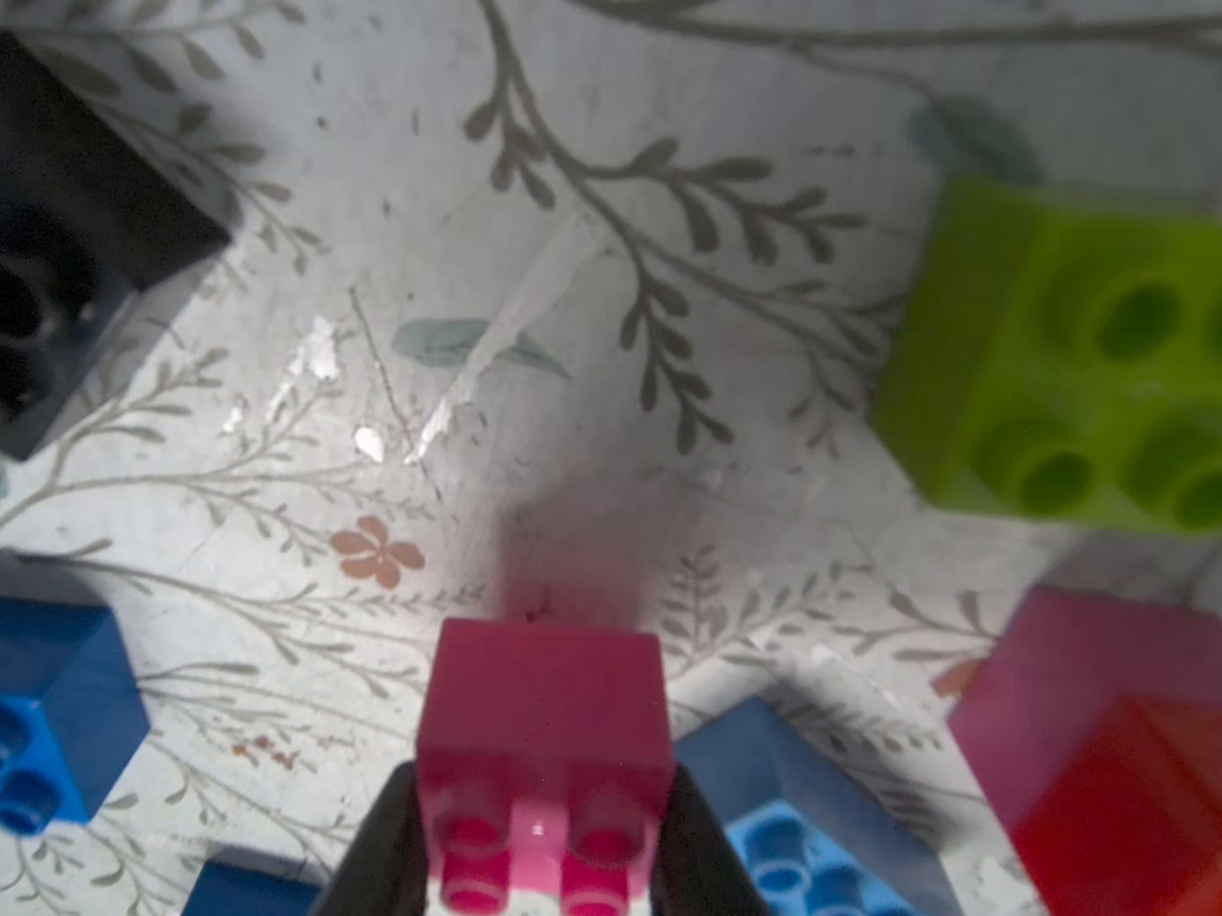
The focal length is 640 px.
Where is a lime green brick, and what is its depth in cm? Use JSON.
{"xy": [1115, 341], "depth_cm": 6.0}
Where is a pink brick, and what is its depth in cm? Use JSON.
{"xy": [547, 763], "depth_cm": 7.7}
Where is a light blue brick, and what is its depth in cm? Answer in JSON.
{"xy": [855, 886], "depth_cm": 10.7}
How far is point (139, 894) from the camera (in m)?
0.160
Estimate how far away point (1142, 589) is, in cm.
10.0
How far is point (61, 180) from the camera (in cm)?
6.6
